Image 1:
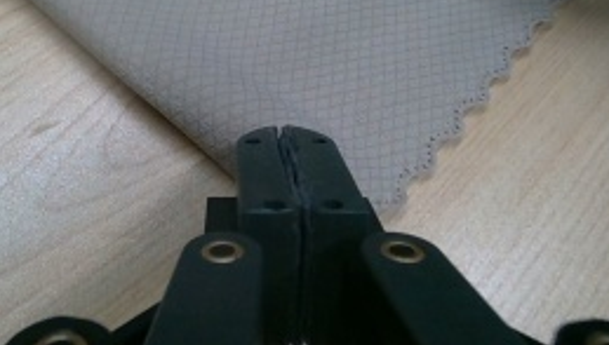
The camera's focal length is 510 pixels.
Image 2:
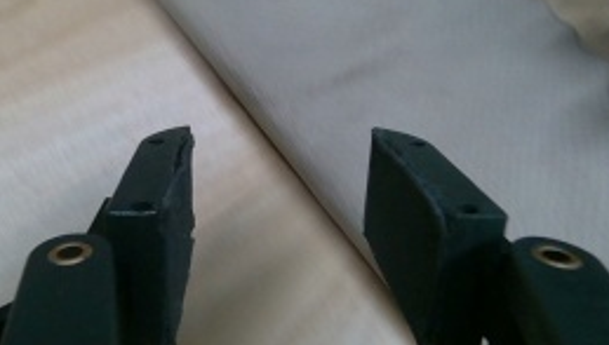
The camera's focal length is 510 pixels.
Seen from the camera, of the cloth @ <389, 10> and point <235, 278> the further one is the cloth @ <389, 10>.
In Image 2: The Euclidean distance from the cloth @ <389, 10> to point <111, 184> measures 4in.
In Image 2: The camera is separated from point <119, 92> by 5in.
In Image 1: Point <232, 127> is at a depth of 4in.
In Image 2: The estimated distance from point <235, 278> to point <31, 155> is 2in.
